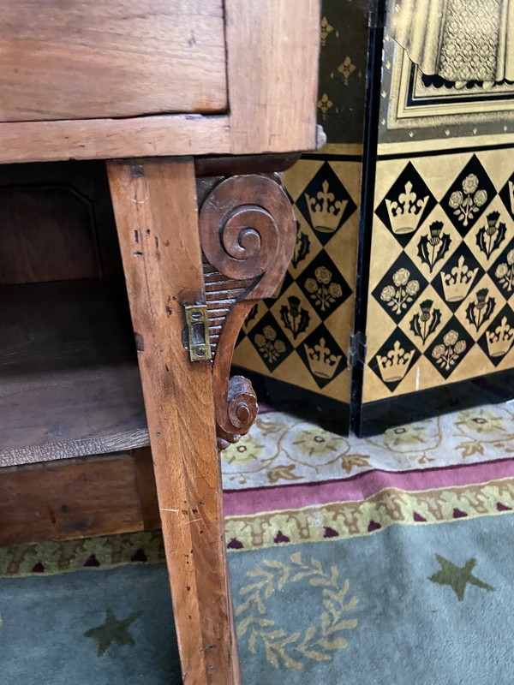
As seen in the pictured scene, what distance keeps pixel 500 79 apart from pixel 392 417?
2.48ft

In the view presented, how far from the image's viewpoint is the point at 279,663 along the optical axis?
770 mm

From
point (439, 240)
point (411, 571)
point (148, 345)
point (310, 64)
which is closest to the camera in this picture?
point (310, 64)

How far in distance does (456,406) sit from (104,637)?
0.96 metres

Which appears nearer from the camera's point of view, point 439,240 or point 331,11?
point 331,11

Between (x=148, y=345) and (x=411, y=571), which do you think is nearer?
(x=148, y=345)

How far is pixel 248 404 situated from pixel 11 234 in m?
0.55

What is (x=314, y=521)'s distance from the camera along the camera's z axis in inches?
40.1

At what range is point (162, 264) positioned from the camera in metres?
0.43

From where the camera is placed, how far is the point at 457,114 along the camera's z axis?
1.04 meters

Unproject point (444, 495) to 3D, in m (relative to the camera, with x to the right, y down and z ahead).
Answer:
(0.38, 0.31, 1.07)

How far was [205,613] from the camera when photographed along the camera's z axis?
22.8 inches

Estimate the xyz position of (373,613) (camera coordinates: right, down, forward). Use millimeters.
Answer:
(183, 427, 833)

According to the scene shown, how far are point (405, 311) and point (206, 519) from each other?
780 millimetres

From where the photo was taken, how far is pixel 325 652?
78 cm

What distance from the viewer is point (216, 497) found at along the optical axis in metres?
0.52

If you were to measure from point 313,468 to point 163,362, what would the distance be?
78 cm

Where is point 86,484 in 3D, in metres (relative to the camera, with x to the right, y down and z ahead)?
(-0.30, 0.25, 0.92)

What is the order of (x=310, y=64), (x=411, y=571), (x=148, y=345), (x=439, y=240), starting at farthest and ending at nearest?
(x=439, y=240)
(x=411, y=571)
(x=148, y=345)
(x=310, y=64)

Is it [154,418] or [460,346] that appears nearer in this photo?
[154,418]

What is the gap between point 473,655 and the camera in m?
0.77

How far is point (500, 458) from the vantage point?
3.84 ft

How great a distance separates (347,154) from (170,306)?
2.36 ft
